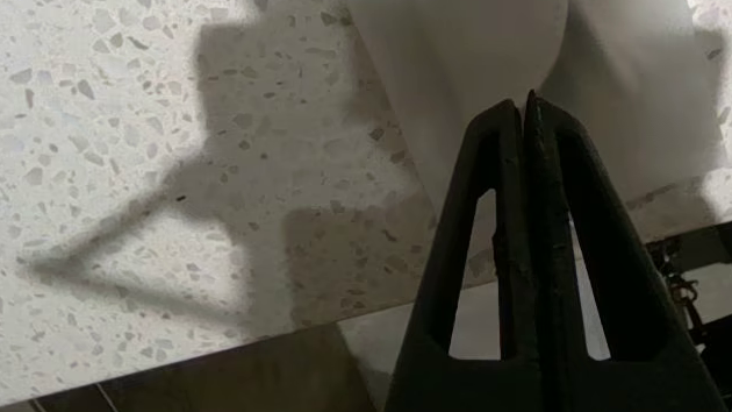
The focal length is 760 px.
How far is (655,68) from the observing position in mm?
152

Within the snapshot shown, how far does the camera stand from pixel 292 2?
0.159 meters

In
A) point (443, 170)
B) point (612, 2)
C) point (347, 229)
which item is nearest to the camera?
point (612, 2)

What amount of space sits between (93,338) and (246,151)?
0.233 feet

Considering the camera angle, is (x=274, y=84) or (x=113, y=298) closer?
(x=274, y=84)

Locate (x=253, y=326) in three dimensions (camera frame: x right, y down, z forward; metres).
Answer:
(-0.028, 0.031, 0.204)

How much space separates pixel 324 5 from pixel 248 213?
0.181ft

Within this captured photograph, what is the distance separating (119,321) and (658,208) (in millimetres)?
139

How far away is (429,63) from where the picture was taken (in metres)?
0.154

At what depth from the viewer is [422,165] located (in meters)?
0.168

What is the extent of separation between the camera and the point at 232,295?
7.85 inches

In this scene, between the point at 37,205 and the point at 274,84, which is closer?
the point at 274,84

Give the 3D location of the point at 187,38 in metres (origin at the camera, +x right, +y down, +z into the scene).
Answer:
(-0.037, -0.036, 0.165)

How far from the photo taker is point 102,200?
0.188m

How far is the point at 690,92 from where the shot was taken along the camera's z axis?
156 millimetres

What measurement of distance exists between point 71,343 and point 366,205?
0.293 ft

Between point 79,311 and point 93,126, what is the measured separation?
5.4cm

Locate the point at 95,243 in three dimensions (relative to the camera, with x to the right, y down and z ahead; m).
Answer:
(-0.065, 0.009, 0.195)

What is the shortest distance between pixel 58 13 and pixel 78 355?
94mm

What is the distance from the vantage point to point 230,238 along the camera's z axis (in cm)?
19.1

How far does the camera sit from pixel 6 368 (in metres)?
0.218

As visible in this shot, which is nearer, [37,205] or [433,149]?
[433,149]

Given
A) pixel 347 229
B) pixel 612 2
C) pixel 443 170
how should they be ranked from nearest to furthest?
pixel 612 2 → pixel 443 170 → pixel 347 229
